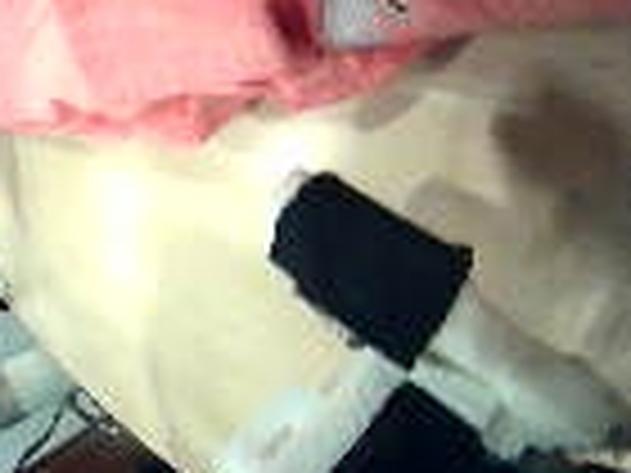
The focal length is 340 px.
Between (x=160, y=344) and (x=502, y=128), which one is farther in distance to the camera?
(x=160, y=344)

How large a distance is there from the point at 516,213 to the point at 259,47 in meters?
0.09

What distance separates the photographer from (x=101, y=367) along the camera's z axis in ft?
0.96

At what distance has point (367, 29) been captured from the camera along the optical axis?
6.2cm

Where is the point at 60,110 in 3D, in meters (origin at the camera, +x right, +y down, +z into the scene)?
(-0.142, -0.071, 0.148)

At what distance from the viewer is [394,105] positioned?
108 millimetres

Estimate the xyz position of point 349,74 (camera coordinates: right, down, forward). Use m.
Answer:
(0.010, -0.040, 0.081)

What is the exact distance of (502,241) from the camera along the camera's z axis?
111mm

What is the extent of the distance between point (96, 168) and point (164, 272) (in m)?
0.08

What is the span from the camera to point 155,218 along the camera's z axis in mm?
175

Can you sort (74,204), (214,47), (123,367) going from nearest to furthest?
(214,47) → (74,204) → (123,367)

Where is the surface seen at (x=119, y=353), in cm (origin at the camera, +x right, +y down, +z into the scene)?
(-16.6, 10.9, 26.0)

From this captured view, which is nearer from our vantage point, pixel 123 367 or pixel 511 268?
pixel 511 268

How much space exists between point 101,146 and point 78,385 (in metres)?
0.47

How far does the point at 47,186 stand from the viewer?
0.734 feet

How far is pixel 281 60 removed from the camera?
0.07 meters

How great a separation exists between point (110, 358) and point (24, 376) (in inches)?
10.12

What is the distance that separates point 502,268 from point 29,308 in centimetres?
53.2

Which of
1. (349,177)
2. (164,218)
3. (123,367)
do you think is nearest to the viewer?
(349,177)

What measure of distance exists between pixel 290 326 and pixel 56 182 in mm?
216

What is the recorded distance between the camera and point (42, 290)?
1.014 feet

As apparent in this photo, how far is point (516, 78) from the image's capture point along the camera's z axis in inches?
3.59
